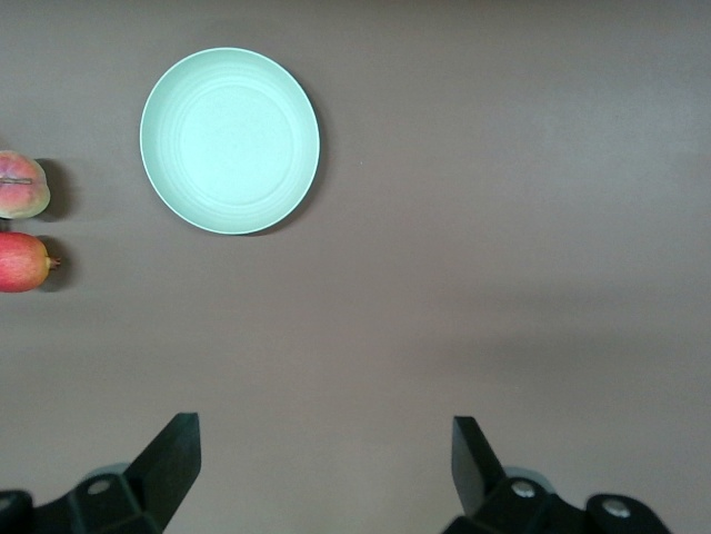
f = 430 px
Query: Estimate the distance between the camera and the spot at (548,187). (in centimetres) Answer in a sentence.
Result: The camera's distance to the spot at (548,187) comes out to 56.0 centimetres.
Query: How far apart, point to point, are the spot at (284,63) and the spot at (423,220), in centimetres? Answer in a sentence.
Result: The straight-line distance between the spot at (284,63) and the spot at (423,220) is 26.7 centimetres.
Query: In this image, is the spot at (522,453) over 37 centimetres away from the camera? Write 1 for yes and 0 for no.
Result: 1
Query: How far back from the lens is the spot at (284,63), in centimetres? Tell me briefly.
Result: The spot at (284,63) sits 54.2 centimetres from the camera.
Query: Say the depth of the spot at (413,317). (in centimetres) Answer in a sentence.
Result: The spot at (413,317) appears at a camera distance of 59.2 centimetres.
Query: does the spot at (423,220) exceed 31 centimetres in distance from the camera
Write 1 for yes and 0 for no.
Result: 1
Query: The spot at (49,231) is how far from the camera, in centimetres? Answer in a sentence.
Result: From where the picture was taken, the spot at (49,231) is about 58.4 centimetres away.
Query: Depth of the spot at (222,180) from the viewer, in centimetres? Tell me briefly.
Result: The depth of the spot at (222,180) is 56.3 centimetres.
